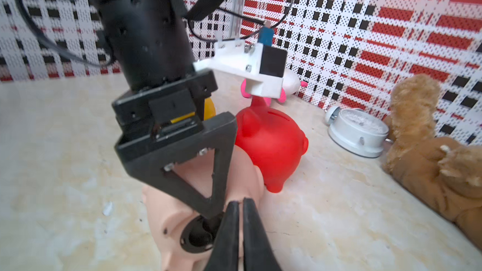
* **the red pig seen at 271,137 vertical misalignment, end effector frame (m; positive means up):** -0.04
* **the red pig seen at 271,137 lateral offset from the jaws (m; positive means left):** -0.04
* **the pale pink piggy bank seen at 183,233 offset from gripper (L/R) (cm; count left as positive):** 5
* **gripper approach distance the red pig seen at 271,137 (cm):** 13
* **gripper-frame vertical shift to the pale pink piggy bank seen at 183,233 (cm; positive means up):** -6
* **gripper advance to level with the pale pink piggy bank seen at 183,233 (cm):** 3
